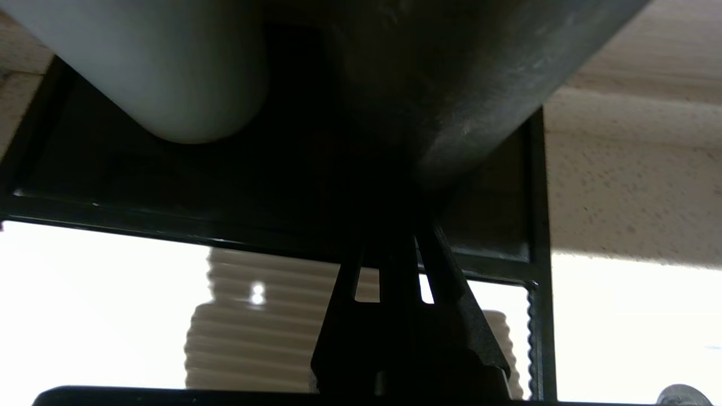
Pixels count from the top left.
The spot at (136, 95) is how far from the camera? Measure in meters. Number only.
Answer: 0.117
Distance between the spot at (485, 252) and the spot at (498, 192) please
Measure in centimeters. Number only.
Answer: 2.9
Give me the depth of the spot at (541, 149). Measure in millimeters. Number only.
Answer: 170
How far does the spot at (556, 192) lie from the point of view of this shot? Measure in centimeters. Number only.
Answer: 23.1
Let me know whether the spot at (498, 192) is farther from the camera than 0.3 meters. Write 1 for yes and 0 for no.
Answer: 0
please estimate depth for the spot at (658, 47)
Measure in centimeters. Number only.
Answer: 18.4
